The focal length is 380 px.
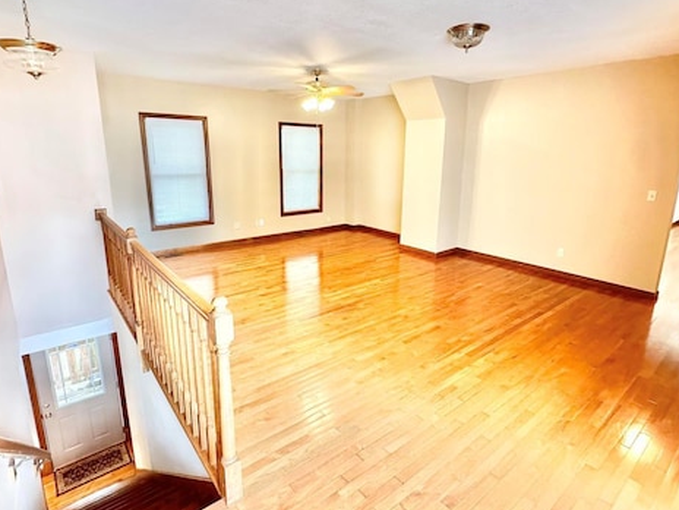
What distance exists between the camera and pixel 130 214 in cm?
523

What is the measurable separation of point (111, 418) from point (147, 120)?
4.03 m

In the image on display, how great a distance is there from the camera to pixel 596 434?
2222mm

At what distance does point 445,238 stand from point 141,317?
417 cm

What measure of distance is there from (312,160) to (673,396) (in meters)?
5.84

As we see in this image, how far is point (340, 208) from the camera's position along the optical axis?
7543 mm

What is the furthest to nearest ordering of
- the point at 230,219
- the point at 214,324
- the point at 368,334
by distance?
the point at 230,219, the point at 368,334, the point at 214,324

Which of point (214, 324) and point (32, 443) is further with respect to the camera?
point (32, 443)

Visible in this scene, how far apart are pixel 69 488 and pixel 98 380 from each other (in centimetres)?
124

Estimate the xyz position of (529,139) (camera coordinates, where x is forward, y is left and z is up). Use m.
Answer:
(4.75, -2.43, 1.48)

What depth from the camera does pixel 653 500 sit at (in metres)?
1.83

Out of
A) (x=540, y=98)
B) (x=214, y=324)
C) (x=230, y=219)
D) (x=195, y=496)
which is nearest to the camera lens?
(x=214, y=324)

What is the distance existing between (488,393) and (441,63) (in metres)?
3.37

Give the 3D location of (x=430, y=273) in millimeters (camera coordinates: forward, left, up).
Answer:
(4967, -1206, -226)

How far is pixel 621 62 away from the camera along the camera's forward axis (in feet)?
12.6

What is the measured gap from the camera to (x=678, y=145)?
365 cm

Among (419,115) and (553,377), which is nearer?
(553,377)

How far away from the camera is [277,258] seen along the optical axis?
5.62m

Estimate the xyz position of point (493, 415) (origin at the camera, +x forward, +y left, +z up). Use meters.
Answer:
(2.37, -0.96, -0.98)

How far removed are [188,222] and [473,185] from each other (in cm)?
431

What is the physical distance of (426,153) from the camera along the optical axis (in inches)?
212

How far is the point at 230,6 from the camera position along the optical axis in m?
2.46

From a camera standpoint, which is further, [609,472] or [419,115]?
[419,115]
